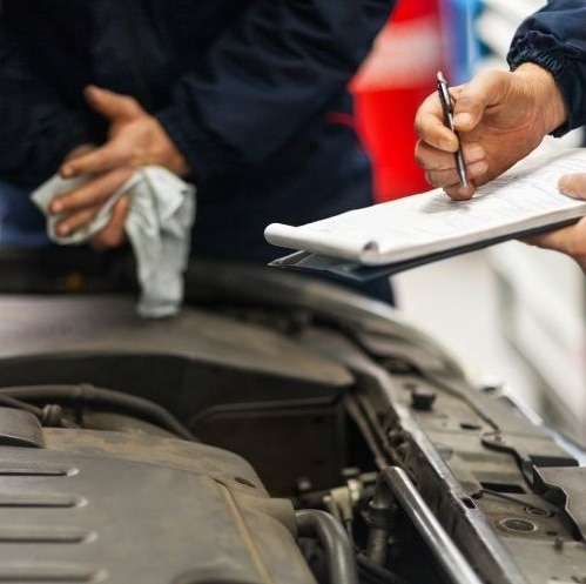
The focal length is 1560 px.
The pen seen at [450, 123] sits 172 cm from the camera.
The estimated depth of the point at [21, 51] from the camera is 226 cm.
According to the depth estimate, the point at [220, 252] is 239 cm from the camera.
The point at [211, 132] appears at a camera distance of 219 cm.
